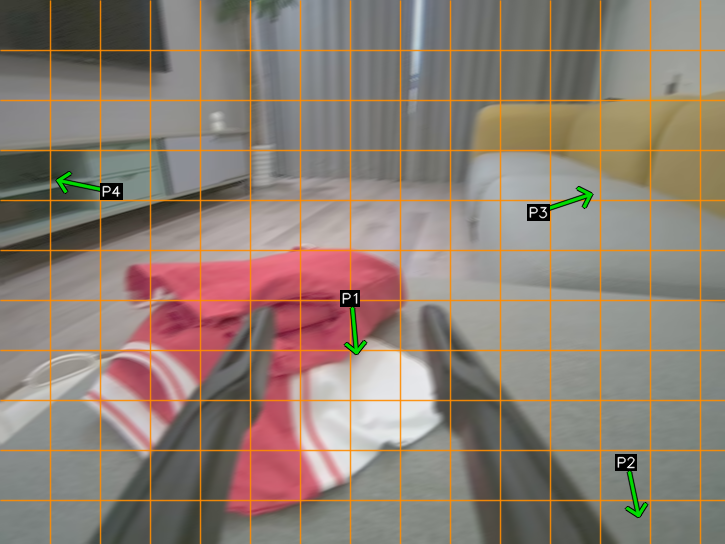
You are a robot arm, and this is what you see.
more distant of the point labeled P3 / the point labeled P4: The point labeled P4.
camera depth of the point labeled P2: 18 cm.
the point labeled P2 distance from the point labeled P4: 214 cm.
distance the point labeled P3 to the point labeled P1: 102 cm.
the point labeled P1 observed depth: 29 cm.
